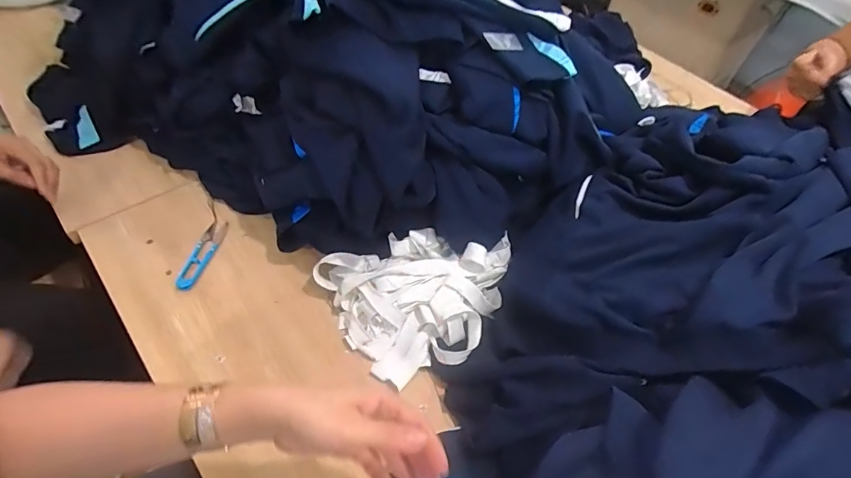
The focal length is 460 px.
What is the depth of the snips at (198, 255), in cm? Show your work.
Endpoints: (223, 222), (178, 290)
Physical span ≈ 11.3 cm
Span in pixels = sqrt((223 - 178)^2 + (290 - 222)^2) = 82 px
Distance from the camera = focal length * physical span / span in pixels = 460 * 11.3 / 82 = 63.4 cm
